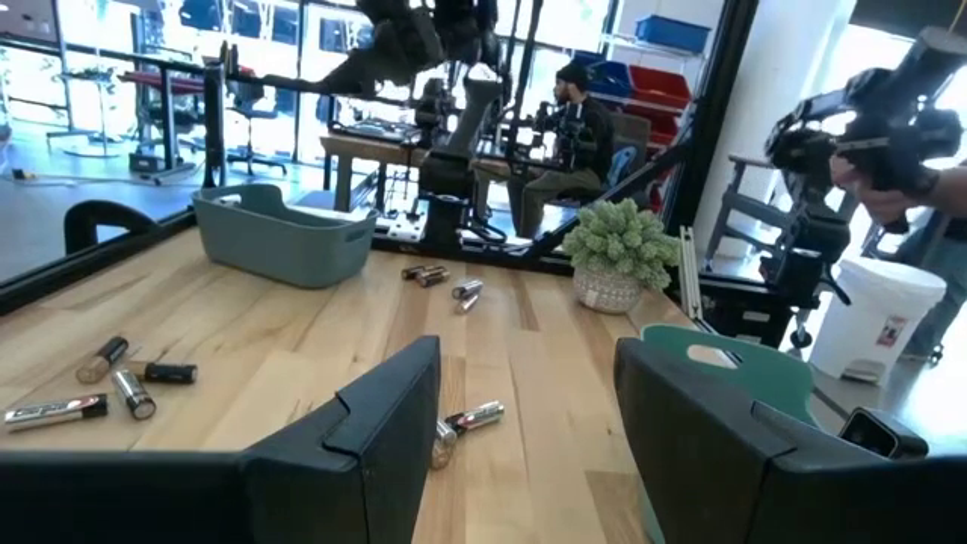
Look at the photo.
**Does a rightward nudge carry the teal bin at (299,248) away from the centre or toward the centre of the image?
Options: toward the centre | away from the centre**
toward the centre

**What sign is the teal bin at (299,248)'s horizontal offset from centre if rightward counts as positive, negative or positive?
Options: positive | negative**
negative

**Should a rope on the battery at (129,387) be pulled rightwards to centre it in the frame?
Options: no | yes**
yes

